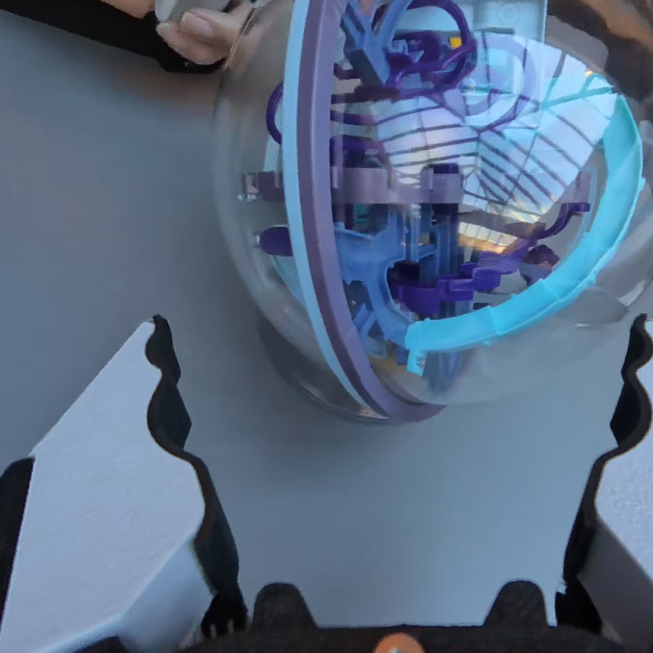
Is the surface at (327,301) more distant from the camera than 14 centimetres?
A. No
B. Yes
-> A. No
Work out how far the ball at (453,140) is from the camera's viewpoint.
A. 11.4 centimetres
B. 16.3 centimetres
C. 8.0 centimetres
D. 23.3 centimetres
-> A. 11.4 centimetres
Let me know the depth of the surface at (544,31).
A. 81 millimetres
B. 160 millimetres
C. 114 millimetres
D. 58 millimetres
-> C. 114 millimetres
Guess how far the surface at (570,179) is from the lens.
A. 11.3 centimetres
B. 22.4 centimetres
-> A. 11.3 centimetres
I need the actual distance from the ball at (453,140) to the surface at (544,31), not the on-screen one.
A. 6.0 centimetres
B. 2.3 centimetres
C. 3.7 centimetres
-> C. 3.7 centimetres
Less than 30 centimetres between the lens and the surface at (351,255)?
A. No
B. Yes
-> B. Yes
